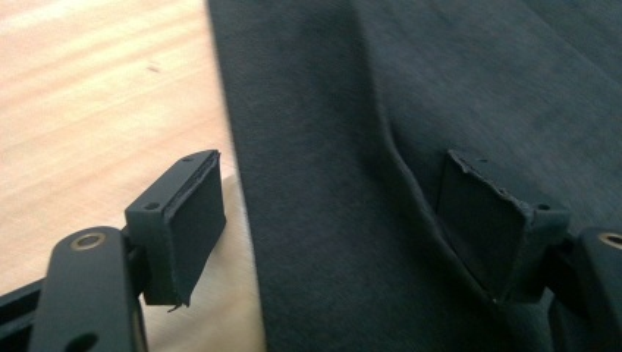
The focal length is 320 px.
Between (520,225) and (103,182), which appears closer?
(520,225)

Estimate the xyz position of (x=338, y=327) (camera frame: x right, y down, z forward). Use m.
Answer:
(0.007, 0.041, 0.085)

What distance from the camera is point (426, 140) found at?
0.104 meters

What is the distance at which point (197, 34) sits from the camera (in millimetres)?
129

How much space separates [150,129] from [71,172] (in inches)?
1.23

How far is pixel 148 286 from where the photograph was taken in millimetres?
71

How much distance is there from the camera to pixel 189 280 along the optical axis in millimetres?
76

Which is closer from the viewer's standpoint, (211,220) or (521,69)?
(211,220)

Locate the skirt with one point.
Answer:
[439,88]

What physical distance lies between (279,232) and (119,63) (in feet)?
0.335

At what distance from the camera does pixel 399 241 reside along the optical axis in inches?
3.73

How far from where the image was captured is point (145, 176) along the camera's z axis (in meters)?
0.110

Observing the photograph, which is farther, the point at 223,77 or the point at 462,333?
the point at 223,77

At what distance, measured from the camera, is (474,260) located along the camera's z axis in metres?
0.085

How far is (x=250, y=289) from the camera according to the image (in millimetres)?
90

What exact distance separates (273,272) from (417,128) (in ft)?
0.214

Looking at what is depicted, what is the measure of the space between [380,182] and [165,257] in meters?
0.065

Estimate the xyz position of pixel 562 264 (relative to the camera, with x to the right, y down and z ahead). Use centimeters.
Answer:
(5.3, 1.9, 6.6)
